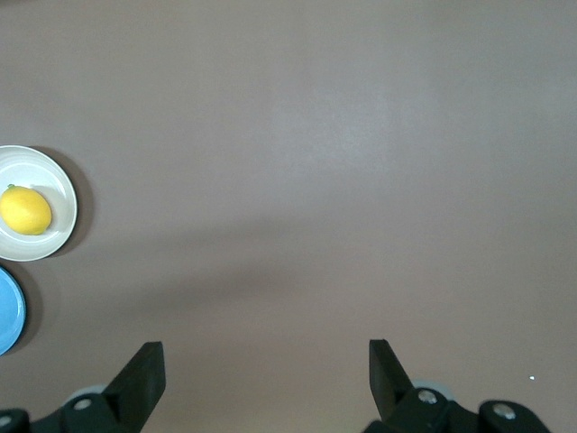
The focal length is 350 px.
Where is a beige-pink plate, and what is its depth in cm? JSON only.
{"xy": [59, 179], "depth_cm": 59.2}
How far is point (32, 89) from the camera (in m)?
0.589
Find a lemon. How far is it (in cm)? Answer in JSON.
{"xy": [25, 210], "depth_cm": 55.1}
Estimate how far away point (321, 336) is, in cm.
64.0
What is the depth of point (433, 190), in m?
0.611
